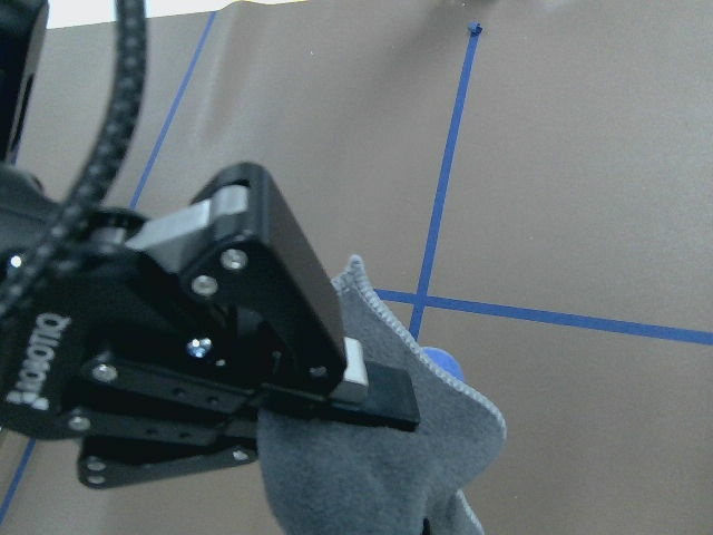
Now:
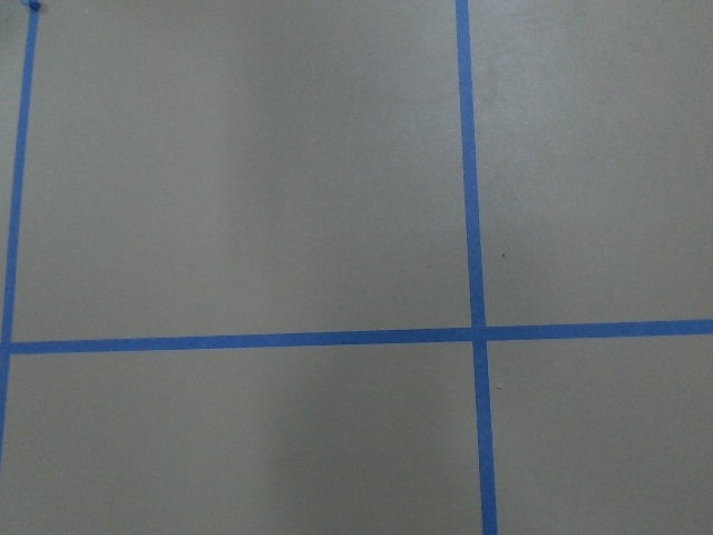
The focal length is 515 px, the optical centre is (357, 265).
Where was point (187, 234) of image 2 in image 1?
[620, 232]
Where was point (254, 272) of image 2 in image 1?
[696, 276]
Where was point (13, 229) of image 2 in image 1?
[438, 205]
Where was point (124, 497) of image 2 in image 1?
[535, 464]
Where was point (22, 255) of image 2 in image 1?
[445, 228]
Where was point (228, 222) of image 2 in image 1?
[668, 227]
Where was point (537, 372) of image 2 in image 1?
out of view
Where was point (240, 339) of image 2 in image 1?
[678, 336]
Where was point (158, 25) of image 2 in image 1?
[597, 56]
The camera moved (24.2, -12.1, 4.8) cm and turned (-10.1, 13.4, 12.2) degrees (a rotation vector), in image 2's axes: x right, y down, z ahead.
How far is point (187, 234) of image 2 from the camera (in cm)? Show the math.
Match in image 1: (620, 232)
Lens distortion: small
Without the rotation = (620, 232) rotated by (10.1, -13.4, -12.2) degrees = (468, 105)
Disparity in x = 468 - 187 = 281 px
Pixels from centre = 468 - 357 = 111 px
Depth = (focal length * move right - pixels from centre * move ahead) / disparity = (515 * 24.2 - 111 * 4.8) / 281 = (12463 - 532.8) / 281 = 11930.2 / 281 = 42.5 cm
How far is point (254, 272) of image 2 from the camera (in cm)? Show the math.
Match in image 1: (696, 276)
Lens distortion: small
Without the rotation = (696, 276) rotated by (10.1, -13.4, -12.2) degrees = (536, 135)
Disparity in x = 536 - 254 = 282 px
Pixels from centre = 536 - 357 = 179 px
Depth = (focal length * move right - pixels from centre * move ahead) / disparity = (515 * 24.2 - 179 * 4.8) / 282 = (12463 - 859.2) / 282 = 11603.8 / 282 = 41.1 cm
